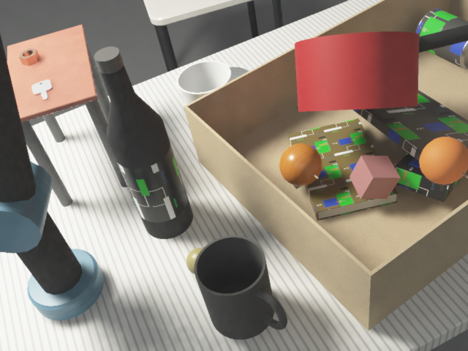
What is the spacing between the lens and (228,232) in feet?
2.631

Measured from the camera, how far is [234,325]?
0.656m

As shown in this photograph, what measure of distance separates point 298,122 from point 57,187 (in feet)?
1.364

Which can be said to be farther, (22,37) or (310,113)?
(22,37)

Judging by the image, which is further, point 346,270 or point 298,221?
point 298,221

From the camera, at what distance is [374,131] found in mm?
900

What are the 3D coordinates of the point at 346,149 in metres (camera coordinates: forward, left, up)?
(0.852, -0.176, 0.041)

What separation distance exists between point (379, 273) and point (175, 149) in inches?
18.52

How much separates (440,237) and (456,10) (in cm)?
61.9

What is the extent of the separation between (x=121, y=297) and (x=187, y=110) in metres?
0.291

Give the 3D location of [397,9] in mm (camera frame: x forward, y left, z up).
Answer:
(989, -297, 303)

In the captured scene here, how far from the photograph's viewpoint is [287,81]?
0.928 m

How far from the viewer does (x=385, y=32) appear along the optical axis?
680mm

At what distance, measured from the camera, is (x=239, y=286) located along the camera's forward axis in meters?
0.730

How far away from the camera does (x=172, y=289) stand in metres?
0.748

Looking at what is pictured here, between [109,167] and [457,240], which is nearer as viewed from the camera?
[457,240]

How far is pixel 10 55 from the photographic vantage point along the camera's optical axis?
872mm
